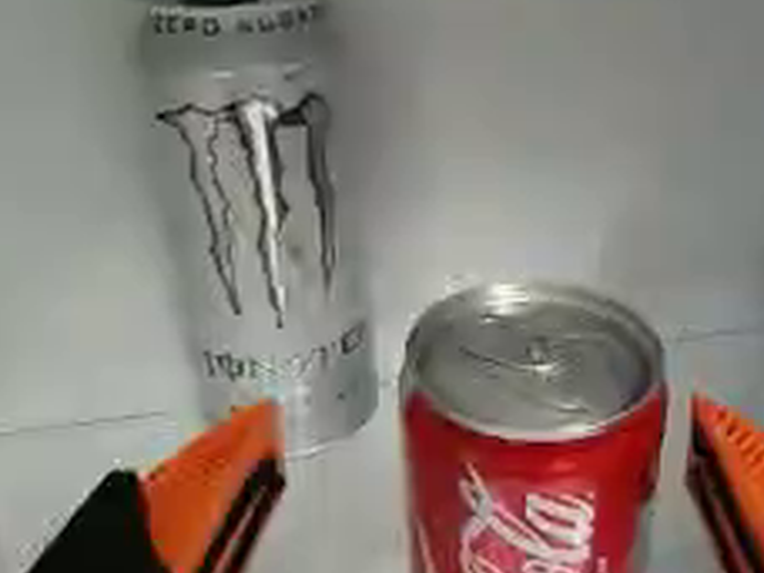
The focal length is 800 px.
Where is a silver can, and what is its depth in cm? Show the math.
Position in the image: (249, 135)
Opposite edges: (170, 230), (343, 207)
Span in the image = √((343 - 170)² + (230 - 207)²) = 175 px
Actual span ≈ 5.4 cm
Depth = focal length · actual span / span in the image = 800 · 5.4 / 175 = 24.7 cm
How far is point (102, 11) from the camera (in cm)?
26.6
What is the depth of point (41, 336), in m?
0.310
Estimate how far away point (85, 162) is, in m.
0.285
